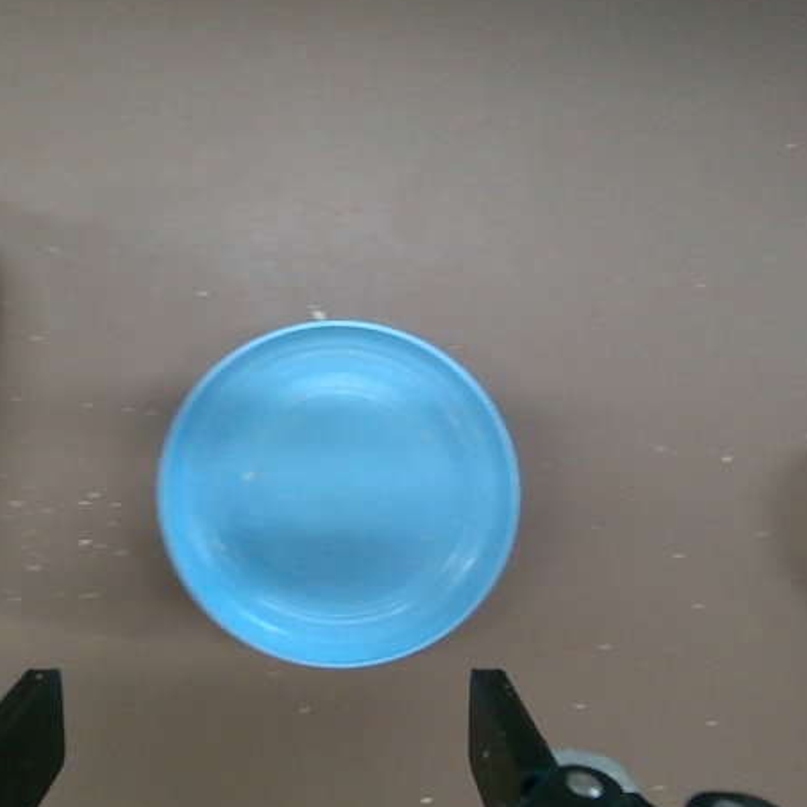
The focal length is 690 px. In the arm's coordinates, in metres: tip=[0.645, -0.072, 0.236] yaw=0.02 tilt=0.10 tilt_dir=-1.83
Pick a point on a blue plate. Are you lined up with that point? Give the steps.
Blue plate: pixel (339, 485)
Going straight down, the gripper lands at: (306, 456)
Error right in the picture ≈ 0.019 m
Error up in the picture ≈ -0.017 m
Picture right, in the arm's axes = (cos(yaw), sin(yaw)) = (cos(0.02), sin(0.02)) = (1.000, 0.020)
Picture up, in the arm's axes = (-sin(yaw), cos(yaw)) = (-0.020, 1.000)
Move = error right × picture right + error up × picture up = 0.019 × (1.000, 0.020) + (-0.017) × (-0.020, 1.000) = (0.019, -0.017) m
Goal = tip + move = (0.645, -0.072) + (0.019, -0.017) = (0.664, -0.089) m
Distance to move = √(0.019² + (-0.017)²) = 0.025 m
Lined up (within 0.02 m)? 0.025 ≥ 0.02, so no
